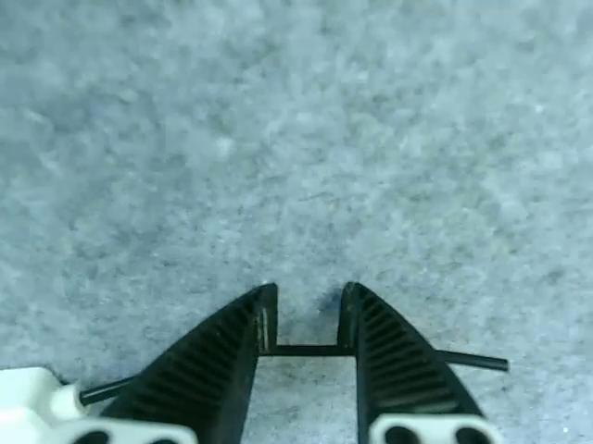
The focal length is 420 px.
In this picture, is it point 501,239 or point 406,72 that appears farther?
point 501,239

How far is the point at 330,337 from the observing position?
134mm

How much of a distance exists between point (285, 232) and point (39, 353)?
93mm

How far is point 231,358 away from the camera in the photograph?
0.310 feet

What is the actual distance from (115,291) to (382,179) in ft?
0.272

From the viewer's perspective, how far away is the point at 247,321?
0.105 m

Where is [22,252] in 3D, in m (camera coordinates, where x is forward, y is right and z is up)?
(0.114, -0.078, -0.008)

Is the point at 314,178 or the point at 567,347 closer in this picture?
the point at 314,178

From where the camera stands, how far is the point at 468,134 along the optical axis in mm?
98

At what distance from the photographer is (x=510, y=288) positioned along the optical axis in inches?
4.91

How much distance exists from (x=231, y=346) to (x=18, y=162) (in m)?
0.067

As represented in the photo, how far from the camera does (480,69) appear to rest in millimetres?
90

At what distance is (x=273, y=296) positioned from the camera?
0.118m

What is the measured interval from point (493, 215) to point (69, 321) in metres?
0.127

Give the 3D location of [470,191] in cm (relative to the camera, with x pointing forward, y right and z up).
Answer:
(10.7, 4.1, 0.8)

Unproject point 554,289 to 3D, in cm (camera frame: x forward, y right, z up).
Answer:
(12.5, 7.4, -2.0)

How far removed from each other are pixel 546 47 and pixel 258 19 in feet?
0.198

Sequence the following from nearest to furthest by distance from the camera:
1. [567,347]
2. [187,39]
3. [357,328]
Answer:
1. [187,39]
2. [357,328]
3. [567,347]

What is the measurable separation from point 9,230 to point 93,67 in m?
0.053

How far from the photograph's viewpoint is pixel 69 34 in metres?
0.085

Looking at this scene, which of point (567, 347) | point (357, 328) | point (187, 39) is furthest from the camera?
point (567, 347)

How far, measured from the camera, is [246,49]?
8.7 centimetres
